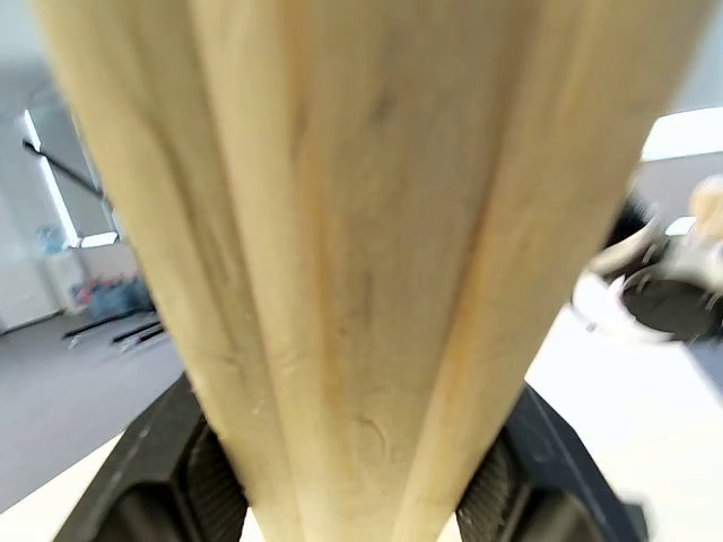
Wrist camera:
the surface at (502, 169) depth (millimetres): 35
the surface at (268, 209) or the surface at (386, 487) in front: surface at (268, 209)
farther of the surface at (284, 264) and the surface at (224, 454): surface at (224, 454)
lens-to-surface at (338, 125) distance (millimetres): 33
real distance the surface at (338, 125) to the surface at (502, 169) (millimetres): 17
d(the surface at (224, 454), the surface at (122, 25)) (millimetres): 61
